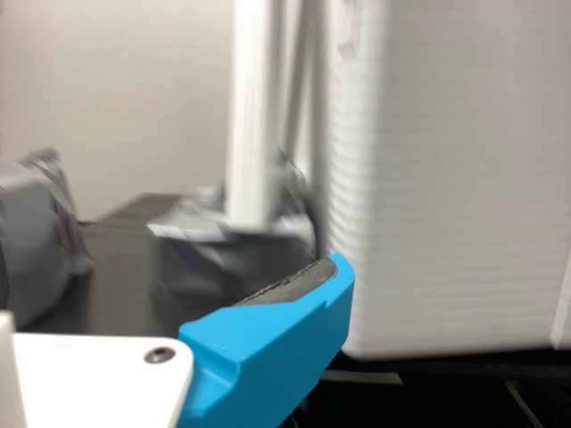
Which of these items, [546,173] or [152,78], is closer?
[546,173]

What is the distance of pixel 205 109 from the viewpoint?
852mm

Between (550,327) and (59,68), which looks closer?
(550,327)

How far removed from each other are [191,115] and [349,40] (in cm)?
72.6

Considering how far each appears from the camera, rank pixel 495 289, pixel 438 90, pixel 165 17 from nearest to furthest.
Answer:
pixel 438 90, pixel 495 289, pixel 165 17

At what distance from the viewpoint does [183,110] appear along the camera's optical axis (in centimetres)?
86.1

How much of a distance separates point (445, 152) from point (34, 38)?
39.36 inches

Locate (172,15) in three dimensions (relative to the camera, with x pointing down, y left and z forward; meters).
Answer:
(-0.415, 0.234, 0.818)

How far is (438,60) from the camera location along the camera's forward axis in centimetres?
17.4

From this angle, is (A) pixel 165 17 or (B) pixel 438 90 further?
(A) pixel 165 17

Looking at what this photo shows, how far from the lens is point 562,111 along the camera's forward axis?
7.23 inches

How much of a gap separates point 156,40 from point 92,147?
0.957ft

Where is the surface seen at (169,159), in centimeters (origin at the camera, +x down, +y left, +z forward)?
(-12.8, 26.7, 89.8)

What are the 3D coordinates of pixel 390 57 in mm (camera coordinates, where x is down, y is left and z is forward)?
(-70, -46, 173)

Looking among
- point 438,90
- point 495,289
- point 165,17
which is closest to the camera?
point 438,90

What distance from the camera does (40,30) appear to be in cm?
86.6

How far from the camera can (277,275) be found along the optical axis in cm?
21.5

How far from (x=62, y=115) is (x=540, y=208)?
0.99m

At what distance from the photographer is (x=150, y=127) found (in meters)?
0.89

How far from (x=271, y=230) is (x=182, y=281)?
0.06 meters

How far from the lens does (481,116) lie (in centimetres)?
18.2

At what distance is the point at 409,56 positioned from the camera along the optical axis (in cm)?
17.3

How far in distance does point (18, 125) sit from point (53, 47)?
0.674ft
